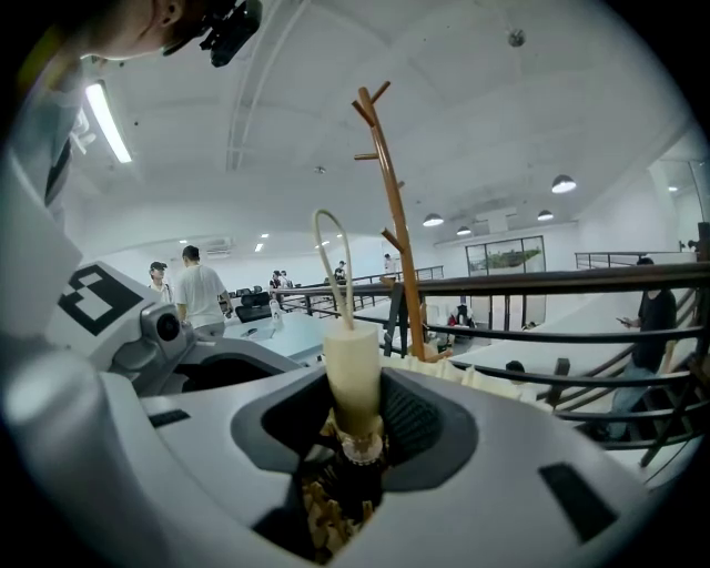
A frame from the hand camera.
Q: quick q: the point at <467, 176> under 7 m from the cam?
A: Yes.
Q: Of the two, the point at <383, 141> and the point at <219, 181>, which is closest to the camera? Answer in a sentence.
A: Of the point at <383, 141> and the point at <219, 181>, the lower depth value goes to the point at <383, 141>.
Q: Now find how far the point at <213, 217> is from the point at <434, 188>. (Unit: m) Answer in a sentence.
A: The point at <213, 217> lies at a distance from the point at <434, 188> of about 4.89 m.
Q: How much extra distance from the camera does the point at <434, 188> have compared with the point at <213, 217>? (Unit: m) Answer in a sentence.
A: The range offset of the point at <434, 188> beyond the point at <213, 217> is 1.31 m.
